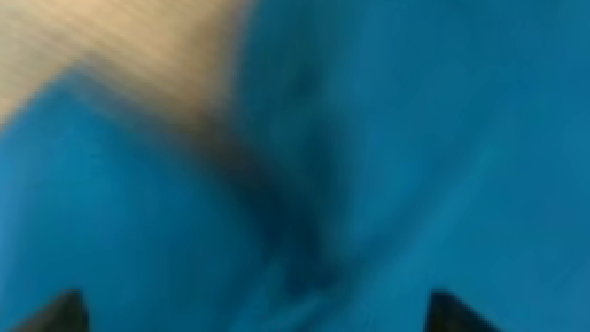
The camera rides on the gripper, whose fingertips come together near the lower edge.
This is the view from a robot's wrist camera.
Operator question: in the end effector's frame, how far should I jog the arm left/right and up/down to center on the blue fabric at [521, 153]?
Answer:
Right by 11.2 centimeters, down by 5.2 centimeters.
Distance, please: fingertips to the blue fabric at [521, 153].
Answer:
18.9 centimeters.
